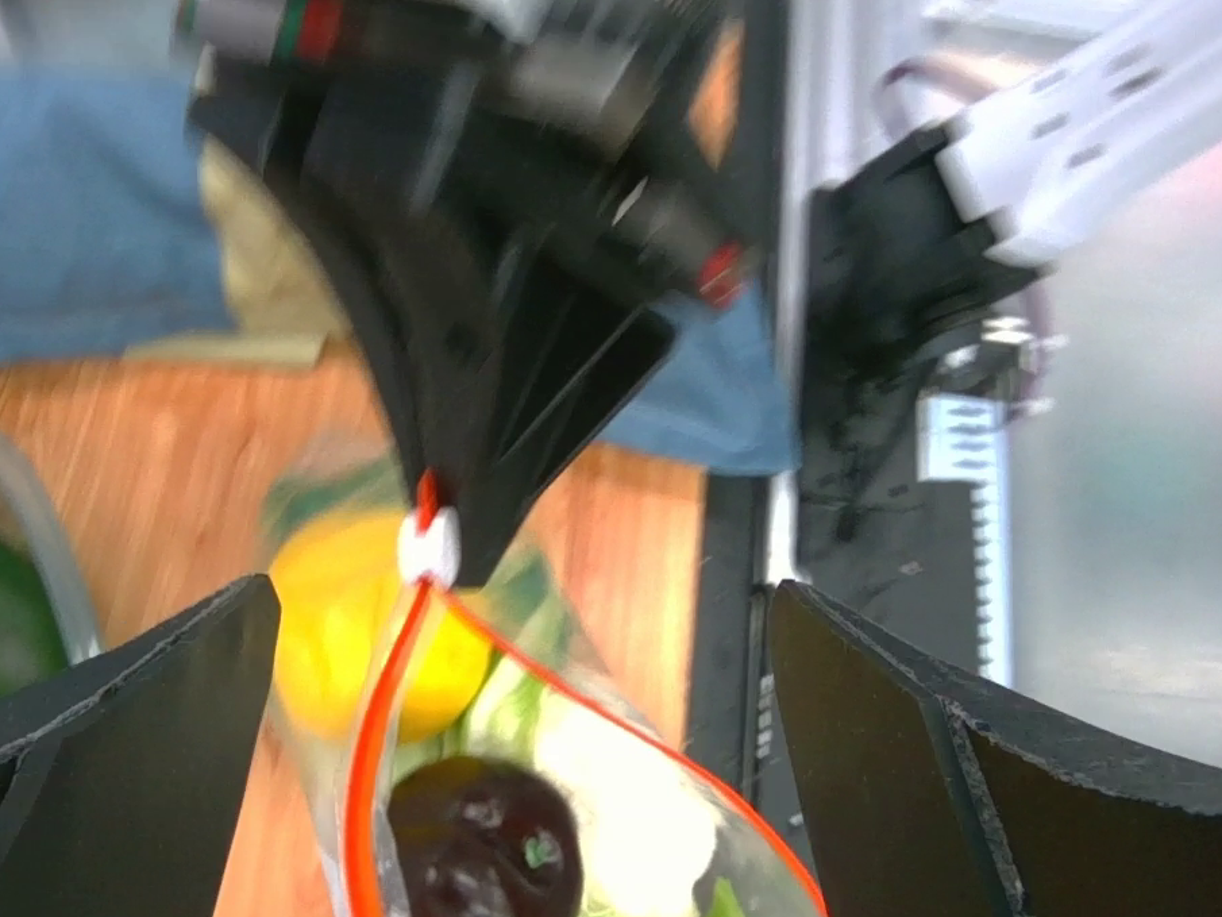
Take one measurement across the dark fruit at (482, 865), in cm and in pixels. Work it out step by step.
Real size ≈ 5.1 cm
Edges: (406, 883), (578, 844)
Size in the image = √((578 - 406)² + (883 - 844)²) = 176 px
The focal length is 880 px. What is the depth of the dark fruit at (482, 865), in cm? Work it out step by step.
Distance = focal length × real size / size in the image = 880 × 5.1 / 176 = 25.5 cm
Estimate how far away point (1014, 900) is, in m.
0.074
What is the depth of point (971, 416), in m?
0.499
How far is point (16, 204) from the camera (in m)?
0.372
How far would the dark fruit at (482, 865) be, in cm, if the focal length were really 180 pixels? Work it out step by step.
Distance = focal length × real size / size in the image = 180 × 5.1 / 176 = 5.2 cm
